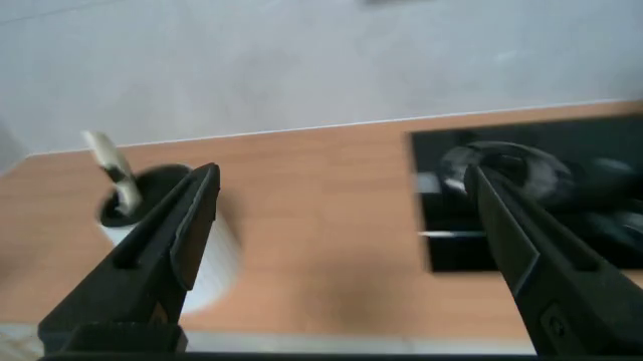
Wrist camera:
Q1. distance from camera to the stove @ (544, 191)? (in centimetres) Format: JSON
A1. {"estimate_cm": 61.6}

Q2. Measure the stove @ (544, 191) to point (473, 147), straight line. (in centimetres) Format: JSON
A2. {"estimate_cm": 17.2}

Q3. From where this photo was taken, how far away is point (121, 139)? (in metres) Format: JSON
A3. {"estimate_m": 1.046}

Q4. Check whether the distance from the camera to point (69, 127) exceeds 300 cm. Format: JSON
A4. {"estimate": false}

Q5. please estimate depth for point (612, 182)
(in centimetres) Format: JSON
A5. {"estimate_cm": 61.1}

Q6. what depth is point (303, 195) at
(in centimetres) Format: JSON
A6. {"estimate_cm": 72.3}

